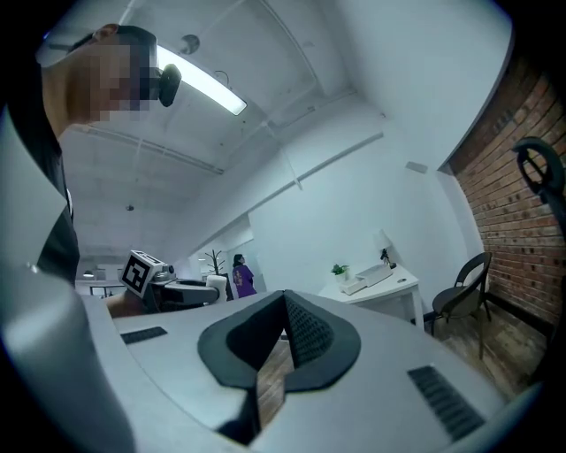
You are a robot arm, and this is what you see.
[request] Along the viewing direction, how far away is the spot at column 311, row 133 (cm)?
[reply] 167.7 cm.
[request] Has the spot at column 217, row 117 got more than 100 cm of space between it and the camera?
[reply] Yep.
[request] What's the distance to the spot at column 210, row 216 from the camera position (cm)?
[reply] 285.3 cm.
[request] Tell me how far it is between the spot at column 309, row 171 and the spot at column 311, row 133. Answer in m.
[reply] 0.618 m.
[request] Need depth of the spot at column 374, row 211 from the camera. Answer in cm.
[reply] 126.5 cm.
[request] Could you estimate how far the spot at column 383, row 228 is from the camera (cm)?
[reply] 120.4 cm.
